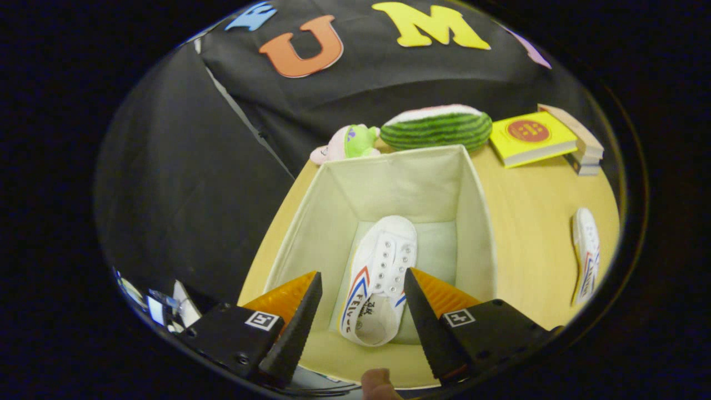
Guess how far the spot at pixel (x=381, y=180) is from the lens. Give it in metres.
0.259
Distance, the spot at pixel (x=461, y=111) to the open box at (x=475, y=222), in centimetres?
32.3
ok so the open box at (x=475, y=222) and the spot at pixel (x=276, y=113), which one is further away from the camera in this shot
spot at pixel (x=276, y=113)
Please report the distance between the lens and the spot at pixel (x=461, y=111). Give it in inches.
12.2
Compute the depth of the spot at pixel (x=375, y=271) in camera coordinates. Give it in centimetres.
22.9
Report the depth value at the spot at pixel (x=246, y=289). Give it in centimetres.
31.3
